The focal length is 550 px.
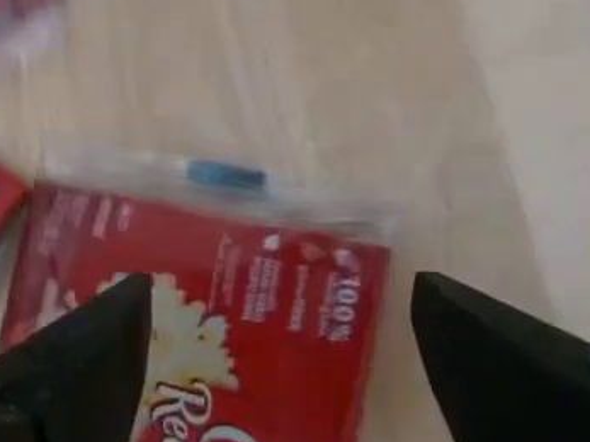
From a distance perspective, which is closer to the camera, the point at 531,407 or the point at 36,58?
the point at 531,407

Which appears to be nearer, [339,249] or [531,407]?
[531,407]

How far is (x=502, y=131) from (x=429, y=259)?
0.126 feet

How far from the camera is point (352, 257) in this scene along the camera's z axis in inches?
5.54

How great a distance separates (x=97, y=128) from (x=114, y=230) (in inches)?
1.51

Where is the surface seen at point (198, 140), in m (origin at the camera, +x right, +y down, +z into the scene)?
(-0.029, -0.024, 0.161)

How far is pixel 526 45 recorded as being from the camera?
15.1cm

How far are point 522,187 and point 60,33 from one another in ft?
0.49

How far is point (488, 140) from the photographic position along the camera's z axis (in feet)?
0.49

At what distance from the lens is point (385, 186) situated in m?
0.15

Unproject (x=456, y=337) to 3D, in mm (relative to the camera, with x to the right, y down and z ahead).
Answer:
(26, 19, 93)

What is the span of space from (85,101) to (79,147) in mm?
15

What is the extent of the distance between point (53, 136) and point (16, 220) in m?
0.03

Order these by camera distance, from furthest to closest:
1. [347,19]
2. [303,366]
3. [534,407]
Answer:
[347,19], [303,366], [534,407]

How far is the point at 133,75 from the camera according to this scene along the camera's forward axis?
0.17m

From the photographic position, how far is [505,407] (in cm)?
8.1

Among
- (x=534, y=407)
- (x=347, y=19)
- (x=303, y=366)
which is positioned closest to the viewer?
(x=534, y=407)

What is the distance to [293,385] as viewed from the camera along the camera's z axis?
0.14m

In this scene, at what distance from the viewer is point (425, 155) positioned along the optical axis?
0.496 feet

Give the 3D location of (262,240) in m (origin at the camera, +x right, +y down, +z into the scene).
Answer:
(-0.009, 0.005, 0.144)

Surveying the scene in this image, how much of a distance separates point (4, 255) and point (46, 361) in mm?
116

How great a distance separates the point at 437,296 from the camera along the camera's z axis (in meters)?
0.10

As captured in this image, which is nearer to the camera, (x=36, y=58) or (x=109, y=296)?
(x=109, y=296)
